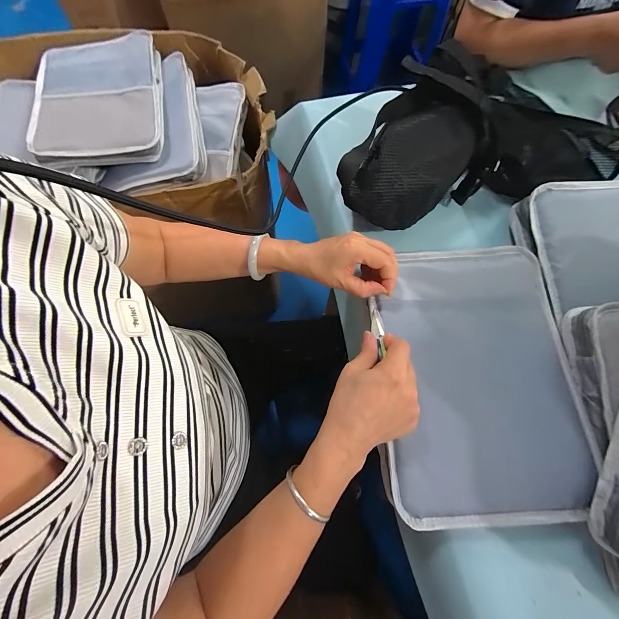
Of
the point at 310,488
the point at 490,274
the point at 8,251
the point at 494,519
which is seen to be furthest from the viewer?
the point at 490,274

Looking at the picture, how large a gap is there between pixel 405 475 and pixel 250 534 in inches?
6.46

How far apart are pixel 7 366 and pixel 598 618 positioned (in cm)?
54.5

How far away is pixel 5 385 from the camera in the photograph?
0.147 m

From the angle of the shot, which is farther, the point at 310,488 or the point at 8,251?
the point at 310,488

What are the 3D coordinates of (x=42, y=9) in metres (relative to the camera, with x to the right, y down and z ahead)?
(-1.415, -1.594, 1.512)

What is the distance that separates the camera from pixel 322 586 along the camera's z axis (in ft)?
1.582

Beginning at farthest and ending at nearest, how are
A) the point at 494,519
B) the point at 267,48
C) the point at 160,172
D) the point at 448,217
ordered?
1. the point at 267,48
2. the point at 160,172
3. the point at 448,217
4. the point at 494,519

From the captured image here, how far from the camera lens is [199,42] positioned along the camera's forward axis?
0.612m

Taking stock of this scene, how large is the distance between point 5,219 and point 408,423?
0.331 m

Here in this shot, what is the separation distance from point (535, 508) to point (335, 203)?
19.57 inches

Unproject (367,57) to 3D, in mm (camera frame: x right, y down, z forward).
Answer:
(289, -1264, 1432)

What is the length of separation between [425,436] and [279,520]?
175 mm

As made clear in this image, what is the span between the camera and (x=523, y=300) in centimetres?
35.8

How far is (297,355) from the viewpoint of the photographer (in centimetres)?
96.4

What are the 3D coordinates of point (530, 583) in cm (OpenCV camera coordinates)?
(22.7, 28.2, 29.3)

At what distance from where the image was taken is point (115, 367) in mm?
206

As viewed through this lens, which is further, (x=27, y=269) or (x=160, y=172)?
(x=160, y=172)

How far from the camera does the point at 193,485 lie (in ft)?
0.694

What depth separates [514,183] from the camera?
1.432ft

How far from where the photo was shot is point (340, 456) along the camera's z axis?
0.834 ft

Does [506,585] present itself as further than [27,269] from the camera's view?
Yes

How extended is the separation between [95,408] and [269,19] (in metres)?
1.445
